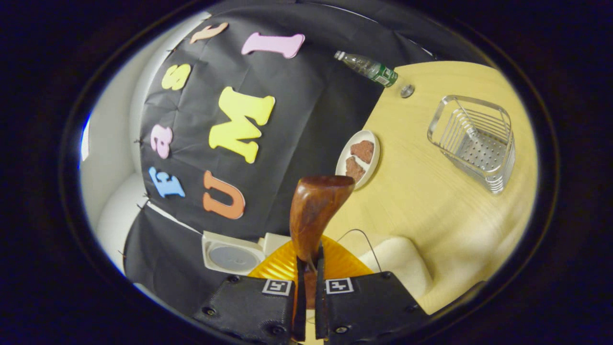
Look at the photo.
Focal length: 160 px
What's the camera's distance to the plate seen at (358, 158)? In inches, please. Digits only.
19.0
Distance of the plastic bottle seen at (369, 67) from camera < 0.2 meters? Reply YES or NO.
NO
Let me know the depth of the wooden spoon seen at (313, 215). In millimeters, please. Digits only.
80
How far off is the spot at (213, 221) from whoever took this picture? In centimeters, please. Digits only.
84.6
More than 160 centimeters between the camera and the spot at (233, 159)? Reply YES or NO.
NO
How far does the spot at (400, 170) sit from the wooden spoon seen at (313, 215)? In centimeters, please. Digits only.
31.2
